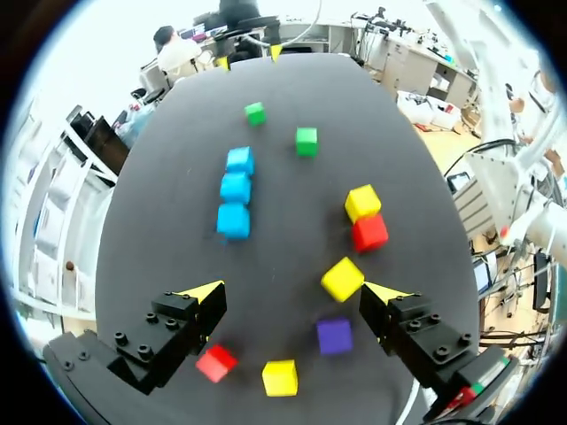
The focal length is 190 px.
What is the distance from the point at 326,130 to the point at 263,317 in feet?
0.98

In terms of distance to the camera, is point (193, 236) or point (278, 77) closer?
point (193, 236)

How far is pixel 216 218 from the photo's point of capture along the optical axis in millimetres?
236

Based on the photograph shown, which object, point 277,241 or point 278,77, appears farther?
point 278,77

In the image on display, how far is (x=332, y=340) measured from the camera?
0.472 ft

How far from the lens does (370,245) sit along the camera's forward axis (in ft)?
0.62

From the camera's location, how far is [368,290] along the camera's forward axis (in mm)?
93

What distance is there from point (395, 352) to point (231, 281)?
18.6 cm

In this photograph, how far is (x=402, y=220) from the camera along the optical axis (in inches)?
8.70

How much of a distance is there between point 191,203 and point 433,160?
0.42 meters

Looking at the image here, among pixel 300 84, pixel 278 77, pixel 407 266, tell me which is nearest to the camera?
pixel 407 266

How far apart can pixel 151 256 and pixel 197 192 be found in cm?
12.3

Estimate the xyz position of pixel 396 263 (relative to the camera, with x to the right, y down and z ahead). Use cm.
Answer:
(12.8, 5.7, 19.9)

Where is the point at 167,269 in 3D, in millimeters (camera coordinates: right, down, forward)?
(-170, 72, 207)

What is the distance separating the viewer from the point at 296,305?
0.614 ft

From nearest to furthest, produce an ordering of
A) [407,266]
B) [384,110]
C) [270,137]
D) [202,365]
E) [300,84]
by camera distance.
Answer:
[202,365] < [407,266] < [270,137] < [384,110] < [300,84]

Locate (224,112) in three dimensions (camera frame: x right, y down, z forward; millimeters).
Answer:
(-148, -229, 343)

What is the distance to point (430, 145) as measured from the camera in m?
1.30

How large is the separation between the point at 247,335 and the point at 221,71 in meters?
0.74

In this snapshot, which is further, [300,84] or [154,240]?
[300,84]

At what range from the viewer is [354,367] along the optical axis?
0.15 m

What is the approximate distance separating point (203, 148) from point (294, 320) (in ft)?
1.02

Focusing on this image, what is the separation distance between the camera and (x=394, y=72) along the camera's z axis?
1247 mm
